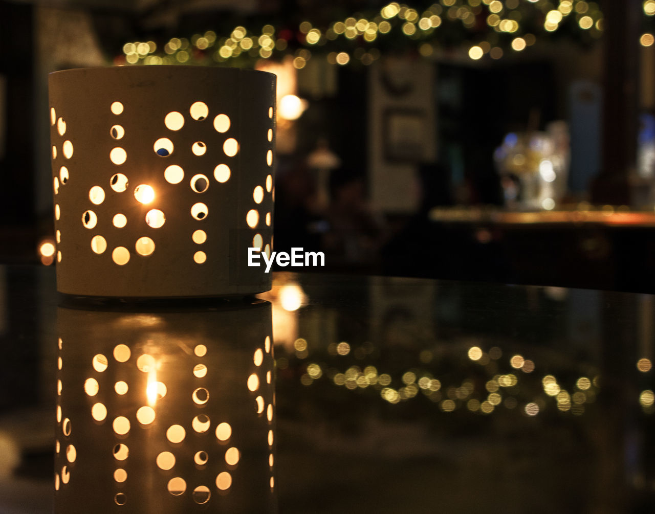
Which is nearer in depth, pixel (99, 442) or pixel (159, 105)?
pixel (99, 442)
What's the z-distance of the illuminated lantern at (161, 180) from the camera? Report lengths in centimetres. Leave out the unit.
49.0
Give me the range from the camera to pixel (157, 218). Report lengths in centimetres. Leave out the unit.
49.1
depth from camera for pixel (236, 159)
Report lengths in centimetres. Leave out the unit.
49.8
